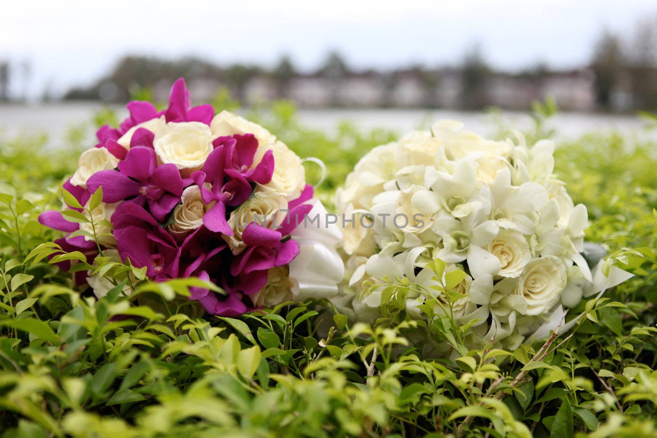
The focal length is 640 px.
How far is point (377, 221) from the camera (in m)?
0.537
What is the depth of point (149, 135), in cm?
53.2
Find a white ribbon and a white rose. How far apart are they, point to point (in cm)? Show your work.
White ribbon: at (316, 256), depth ≈ 52.5 cm
White rose: at (239, 127), depth ≈ 55.0 cm
Difference in the image plane ≈ 12.7 cm
Depth difference = 55.0 - 52.5 = 2.5 cm
Straight-line distance = sqrt(difference in the image plane^2 + depth difference^2) = sqrt(12.7^2 + 2.5^2) = 12.9 cm
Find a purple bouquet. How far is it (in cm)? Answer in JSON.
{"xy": [202, 207], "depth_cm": 51.2}
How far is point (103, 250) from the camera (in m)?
0.524
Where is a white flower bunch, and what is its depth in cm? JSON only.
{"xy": [466, 228], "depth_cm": 50.4}
